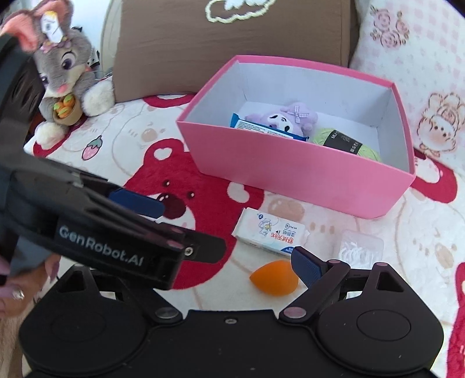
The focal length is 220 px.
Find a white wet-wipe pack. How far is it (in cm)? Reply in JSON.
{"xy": [262, 230], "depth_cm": 24.9}
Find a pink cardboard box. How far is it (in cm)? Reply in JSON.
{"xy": [360, 105], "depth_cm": 29.7}
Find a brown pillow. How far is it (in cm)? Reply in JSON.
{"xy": [173, 45], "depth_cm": 36.7}
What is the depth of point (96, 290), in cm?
6.2
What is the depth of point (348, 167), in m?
0.187
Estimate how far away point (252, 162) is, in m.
0.250
